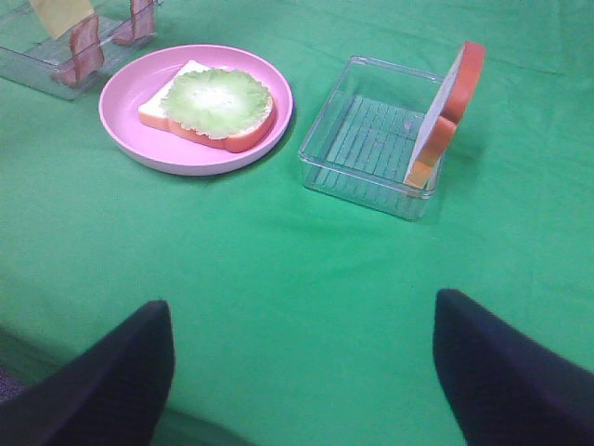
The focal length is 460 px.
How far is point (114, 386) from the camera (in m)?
0.085
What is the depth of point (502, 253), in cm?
43.2
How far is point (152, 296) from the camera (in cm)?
38.2
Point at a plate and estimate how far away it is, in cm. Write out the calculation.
Location: (161, 150)
Edges: (99, 110), (291, 110)
Span in the image = 291 - 99 = 192 px
Real span: about 20.2 cm
Distance = focal length * real span / span in the image = 460 * 20.2 / 192 = 48.4 cm
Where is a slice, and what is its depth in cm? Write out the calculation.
Location: (217, 123)
Edges: (162, 88), (272, 124)
Span in the image = sqrt((272 - 162)^2 + (124 - 88)^2) = 116 px
Real span: about 13.3 cm
Distance = focal length * real span / span in the image = 460 * 13.3 / 116 = 52.7 cm
